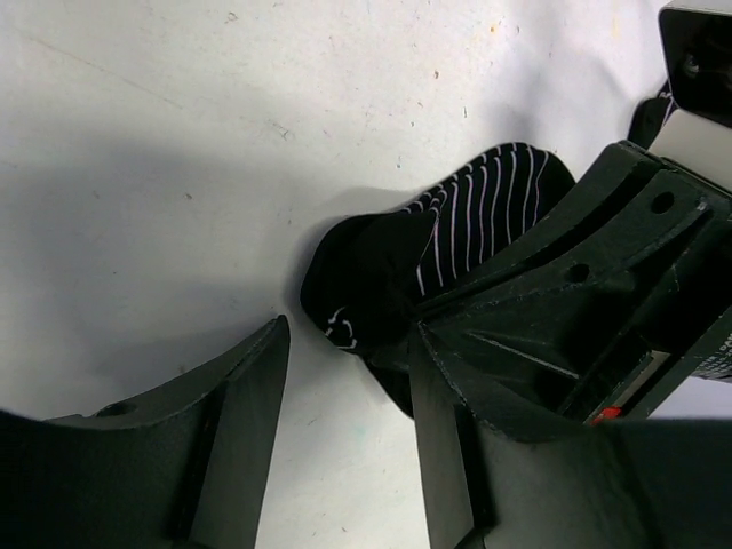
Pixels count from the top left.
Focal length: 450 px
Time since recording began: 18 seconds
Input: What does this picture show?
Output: It shows a piece of black fabric with thin white stripes on a white surface, with black gripper parts around it.
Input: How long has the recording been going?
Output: 18 seconds
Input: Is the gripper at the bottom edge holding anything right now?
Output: Its two fingers are apart with no object clearly held between them, though the right one is close to the dark cloth.
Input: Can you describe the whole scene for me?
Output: A crumpled dark cloth with pale stripes lies on a white, slightly marked surface. Two black gripper fingers reach in from the bottom edge, and another black mechanical part comes in from the right, over the cloth. Soft shadows fall across the left side of the surface.
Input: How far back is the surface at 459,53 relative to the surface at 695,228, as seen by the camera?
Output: Depth difference is 48mm.
